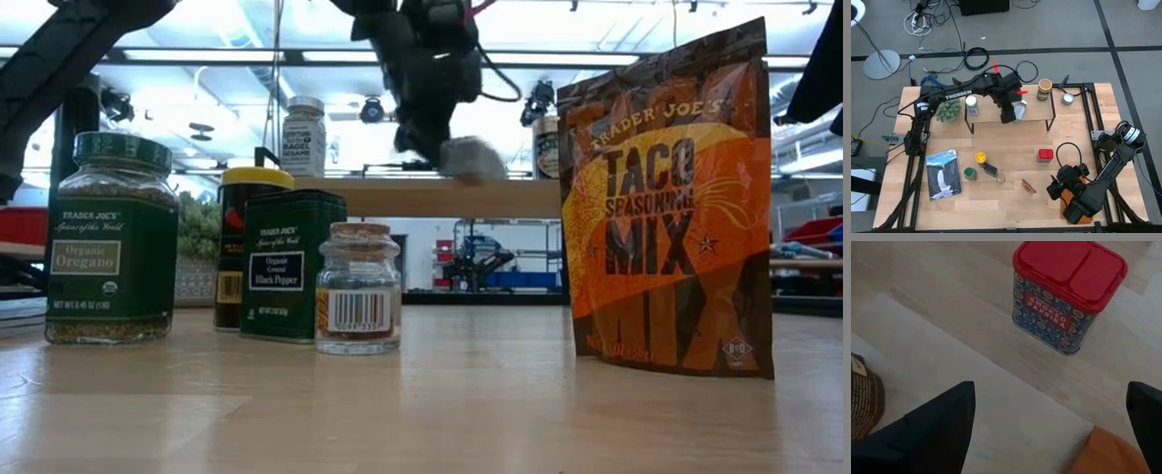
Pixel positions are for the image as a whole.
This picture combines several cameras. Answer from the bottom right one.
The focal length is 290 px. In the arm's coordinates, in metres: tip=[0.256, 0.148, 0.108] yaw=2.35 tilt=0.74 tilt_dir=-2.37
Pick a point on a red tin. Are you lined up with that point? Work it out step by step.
Red tin: at (1069, 284)
Going straight down, the gripper lands at: (1037, 423)
Gap right in the image ~ 0.016 m
Gap up in the image ~ 0.074 m
Image right, in the arm's axes = (cos(yaw), sin(yaw)) = (cos(2.35), sin(2.35)) = (-0.703, 0.711)
Image up, in the arm's axes = (-sin(yaw), cos(yaw)) = (-0.711, -0.703)
Move = gap right * image right + gap up * image up = 0.016 * (-0.703, 0.711) + 0.074 * (-0.711, -0.703) = (-0.064, -0.041) m
Goal = tip + move = (0.256, 0.148) + (-0.064, -0.041) = (0.192, 0.107) m
Distance to move = sqrt((-0.064)**2 + (-0.041)**2) = 0.076 m
Lined up (within 0.02 m)? 0.076 >= 0.02, so no
